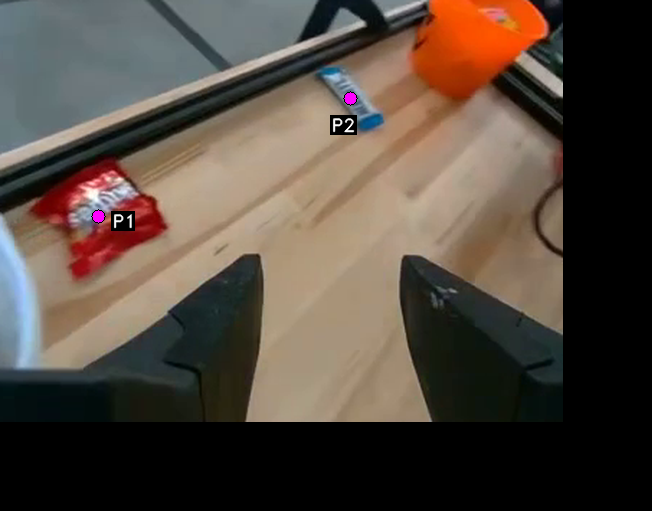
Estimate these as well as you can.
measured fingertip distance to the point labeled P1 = 25.0 centimeters
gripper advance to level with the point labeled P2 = 42.2 centimeters
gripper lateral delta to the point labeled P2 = Right by 5.0 centimeters
